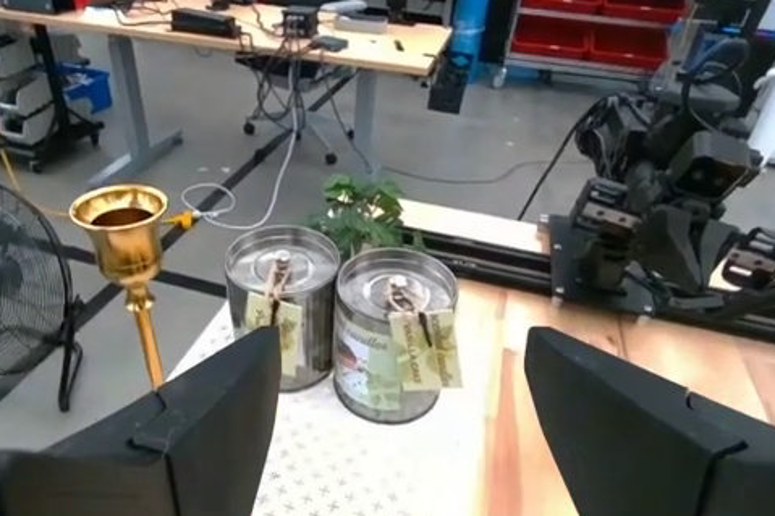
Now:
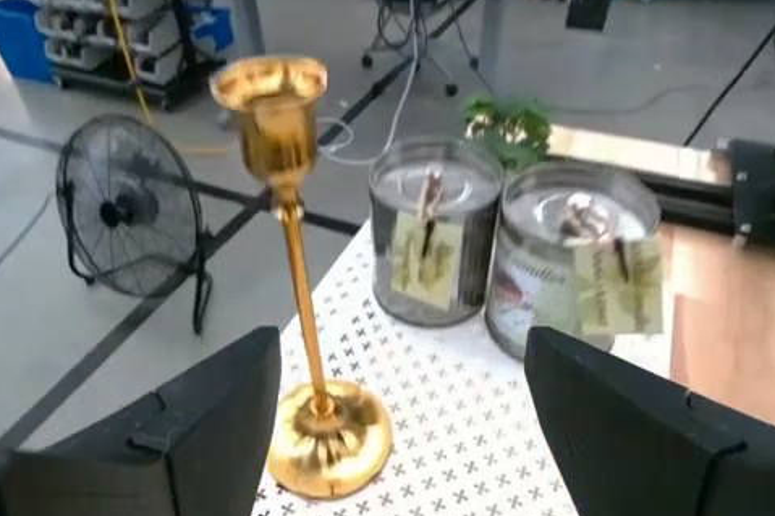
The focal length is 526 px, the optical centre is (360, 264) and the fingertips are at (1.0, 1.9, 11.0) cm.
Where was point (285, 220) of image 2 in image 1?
[136, 311]
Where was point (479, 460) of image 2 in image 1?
[334, 502]
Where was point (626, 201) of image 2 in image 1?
[435, 280]
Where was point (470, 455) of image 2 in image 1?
[325, 499]
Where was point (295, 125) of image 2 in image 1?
[141, 239]
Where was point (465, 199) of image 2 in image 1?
[308, 280]
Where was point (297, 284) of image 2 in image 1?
[150, 365]
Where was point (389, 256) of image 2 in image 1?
[243, 330]
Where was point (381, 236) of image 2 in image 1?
[236, 313]
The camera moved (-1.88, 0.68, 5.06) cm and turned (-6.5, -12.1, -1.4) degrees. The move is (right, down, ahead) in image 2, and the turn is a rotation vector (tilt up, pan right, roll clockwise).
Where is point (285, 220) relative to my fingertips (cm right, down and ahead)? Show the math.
Same point in image 1: (136, 311)
Lens distortion: small
With the camera's turn undone = (136, 311) rotated by (6.5, 12.1, 1.4) degrees = (258, 246)
Shift in x = 258 - 285 = -27 px
Pixels from centre = 258 - 360 = -102 px
Depth = (focal length * move right - pixels from centre * move ahead) / shift = (526 * (-1.88) - (-102) * 5.06) / (-27) = (-988.88 - (-516.12)) / (-27) = -472.76 / (-27) = 17.5 cm
Right of the camera = (x - centre x) * depth / focal length = (285 - 360) * 17.5 / 526 = -2.5 cm
Down from the camera = (y - centre y) * depth / focal length = (220 - 264) * 17.5 / 526 = -1.5 cm
From the fingertips = (right, down, depth) - fingertips = (-2.5, -1.5, 17.5) - (1.0, 1.9, 11.0) = (-3.5, -3.4, 6.5) cm
Between the fingers? no
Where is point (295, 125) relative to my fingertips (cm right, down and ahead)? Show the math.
Same point in image 1: (141, 239)
Lens distortion: small
With the camera's turn undone = (141, 239) rotated by (6.5, 12.1, 1.4) degrees = (262, 178)
Shift in y = 178 - 125 = 53 px
Pixels from centre = 178 - 264 = -86 px
Depth = (focal length * move down - pixels from centre * move ahead) / shift = (526 * 0.68 - (-86) * 5.06) / 53 = (357.68 - (-435.16)) / 53 = 792.84 / 53 = 15.0 cm
Right of the camera = (x - centre x) * depth / focal length = (295 - 360) * 15.0 / 526 = -1.9 cm
Down from the camera = (y - centre y) * depth / focal length = (125 - 264) * 15.0 / 526 = -4.0 cm
From the fingertips = (right, down, depth) - fingertips = (-1.9, -4.0, 15.0) - (1.0, 1.9, 11.0) = (-2.9, -5.9, 4.0) cm
Between the fingers? no
